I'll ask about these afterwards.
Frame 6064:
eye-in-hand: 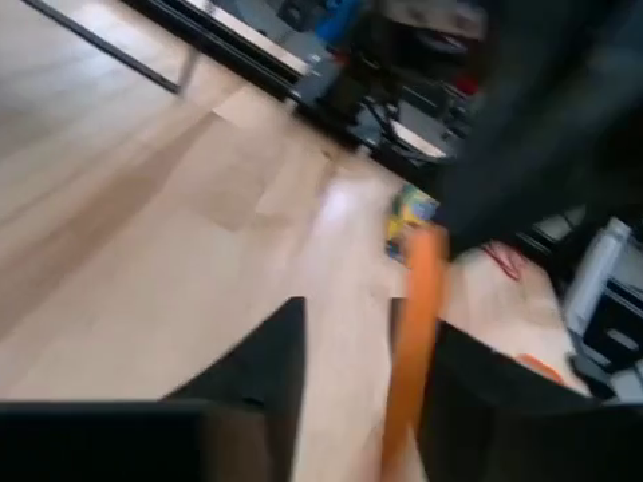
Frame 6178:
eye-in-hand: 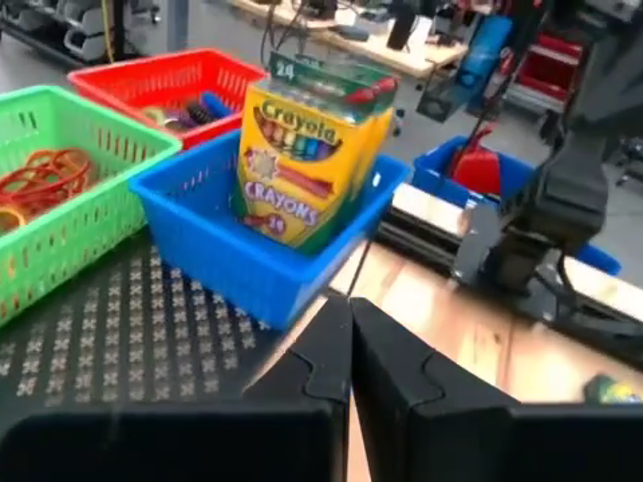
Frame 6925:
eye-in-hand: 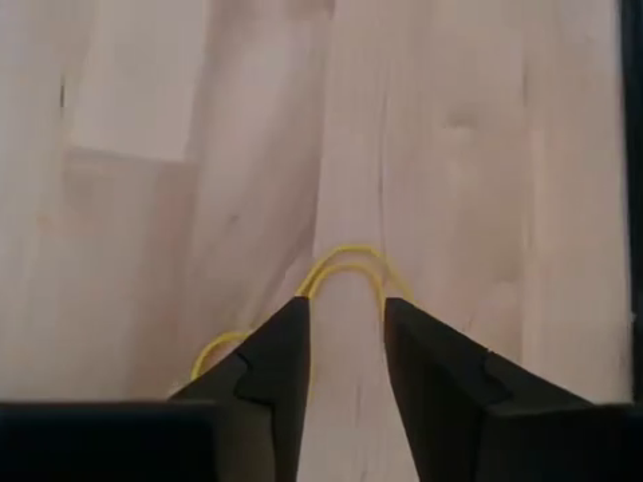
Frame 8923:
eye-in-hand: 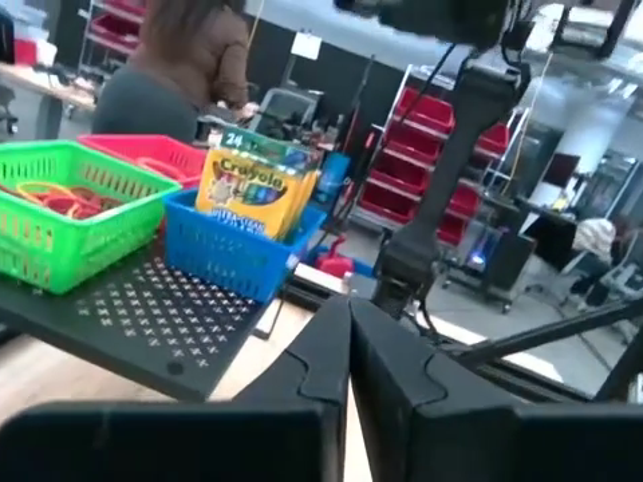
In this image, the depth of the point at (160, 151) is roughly 50.6 cm.
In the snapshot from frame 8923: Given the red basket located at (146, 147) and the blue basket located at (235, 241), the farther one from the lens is the red basket.
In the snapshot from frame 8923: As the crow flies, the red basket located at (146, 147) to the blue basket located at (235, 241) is 23.8 cm.
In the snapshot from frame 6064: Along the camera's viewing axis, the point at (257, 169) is 41.4 cm out.
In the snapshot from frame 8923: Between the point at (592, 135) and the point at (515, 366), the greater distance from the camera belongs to the point at (592, 135).
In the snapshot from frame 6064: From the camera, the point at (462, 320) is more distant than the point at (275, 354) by 33.9 cm.
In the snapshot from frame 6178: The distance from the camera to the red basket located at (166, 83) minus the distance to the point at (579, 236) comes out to -7.3 cm.
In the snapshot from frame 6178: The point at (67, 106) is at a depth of 28.1 cm.
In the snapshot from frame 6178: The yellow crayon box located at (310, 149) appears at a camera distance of 25.3 cm.
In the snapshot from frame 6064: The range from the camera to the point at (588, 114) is 9.3 cm.
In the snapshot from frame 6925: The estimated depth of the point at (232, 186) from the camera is 16.1 cm.
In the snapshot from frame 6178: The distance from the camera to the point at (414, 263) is 54.8 cm.
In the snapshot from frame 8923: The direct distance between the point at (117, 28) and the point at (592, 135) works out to 468.8 cm.
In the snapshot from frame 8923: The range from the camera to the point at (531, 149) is 400.7 cm.
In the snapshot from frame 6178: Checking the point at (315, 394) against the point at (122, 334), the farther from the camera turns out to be the point at (122, 334).
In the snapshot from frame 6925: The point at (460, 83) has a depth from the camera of 19.3 cm.
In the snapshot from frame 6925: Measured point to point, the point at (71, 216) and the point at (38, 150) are 2.6 cm apart.
